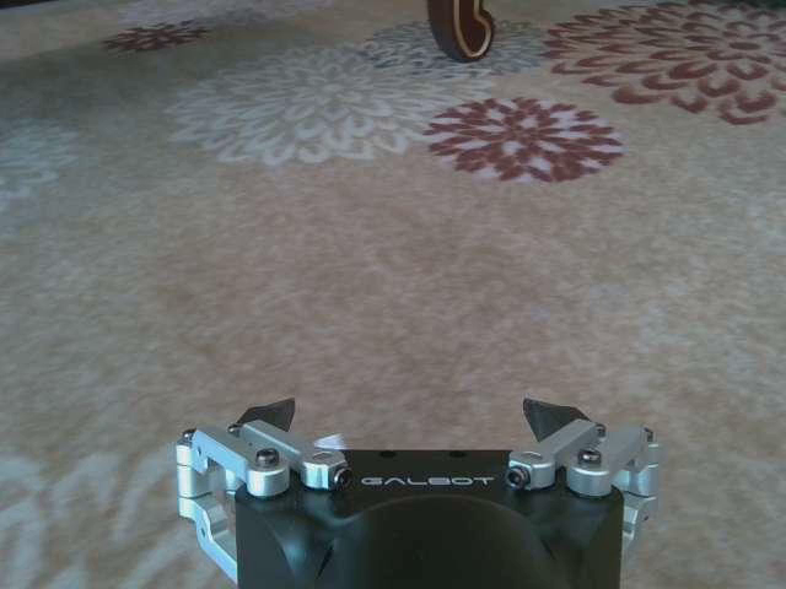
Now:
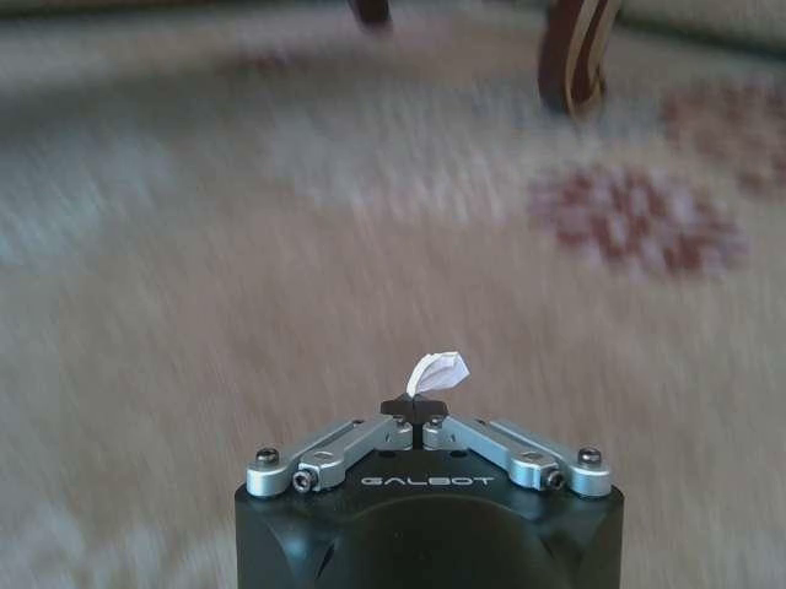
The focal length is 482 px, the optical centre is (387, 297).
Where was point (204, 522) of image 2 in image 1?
[155, 443]
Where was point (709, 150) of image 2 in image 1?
[590, 77]
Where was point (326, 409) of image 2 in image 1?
[257, 336]
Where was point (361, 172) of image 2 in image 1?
[270, 131]
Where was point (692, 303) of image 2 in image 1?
[575, 206]
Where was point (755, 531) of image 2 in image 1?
[625, 369]
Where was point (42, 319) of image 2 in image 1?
out of view
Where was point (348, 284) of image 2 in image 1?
[267, 230]
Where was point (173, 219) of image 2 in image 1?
[85, 194]
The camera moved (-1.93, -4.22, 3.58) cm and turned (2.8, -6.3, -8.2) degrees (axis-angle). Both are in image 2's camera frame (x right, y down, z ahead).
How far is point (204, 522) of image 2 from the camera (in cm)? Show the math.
Match in image 1: (155, 443)
Lens distortion: small
Without the rotation = (155, 443) rotated by (-2.8, 6.3, 8.2) degrees = (195, 431)
Shift in y = 431 - 522 = -91 px
Pixels from centre = 431 - 297 = 134 px
Depth = (focal length * move down - pixels from centre * move ahead) / shift = (482 * (-4.22) - 134 * 3.58) / (-91) = (-2034.04 - 479.72) / (-91) = -2513.76 / (-91) = 27.6 cm
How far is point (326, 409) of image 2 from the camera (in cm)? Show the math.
Match in image 1: (257, 336)
Lens distortion: small
Without the rotation = (257, 336) rotated by (-2.8, 6.3, 8.2) degrees = (306, 344)
Shift in y = 344 - 409 = -65 px
Pixels from centre = 344 - 297 = 47 px
Depth = (focal length * move down - pixels from centre * move ahead) / shift = (482 * (-4.22) - 47 * 3.58) / (-65) = (-2034.04 - 168.26) / (-65) = -2202.3 / (-65) = 33.9 cm
